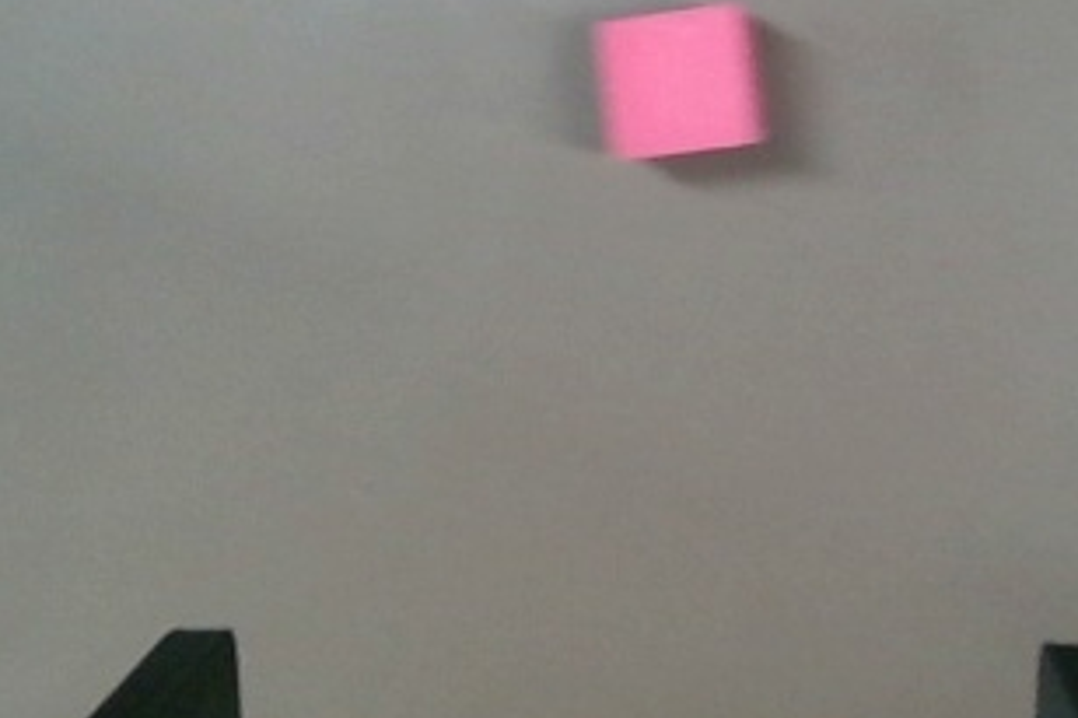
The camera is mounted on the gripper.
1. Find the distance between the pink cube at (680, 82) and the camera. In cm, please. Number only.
57.3
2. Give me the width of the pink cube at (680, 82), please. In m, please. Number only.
0.066
